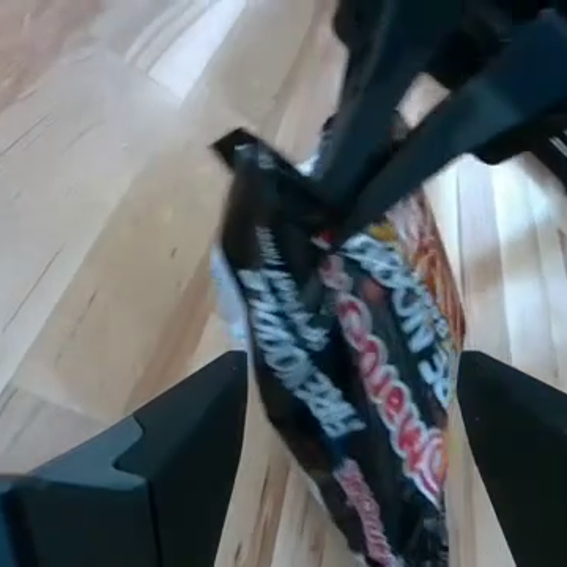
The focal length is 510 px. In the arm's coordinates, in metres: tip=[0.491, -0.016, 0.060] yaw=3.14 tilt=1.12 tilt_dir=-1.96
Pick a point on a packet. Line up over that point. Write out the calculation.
Packet: at (347, 312)
Going straight down, the gripper lands at: (297, 411)
Error right in the image ≈ 0.004 m
Error up in the image ≈ 0.022 m
Image right, in the arm's axes = (cos(yaw), sin(yaw)) = (cos(3.14), sin(3.14)) = (-1.000, 0.002)
Image up, in the arm's axes = (-sin(yaw), cos(yaw)) = (-0.002, -1.000)
Move = error right × image right + error up × image up = 0.004 × (-1.000, 0.002) + 0.022 × (-0.002, -1.000) = (-0.004, -0.022) m
Target = tip + move = (0.491, -0.016) + (-0.004, -0.022) = (0.487, -0.038) m
Length of the move = √((-0.004)² + (-0.022)²) = 0.022 m
Already lined up (within 0.02 m)? 0.022 ≥ 0.02, so no
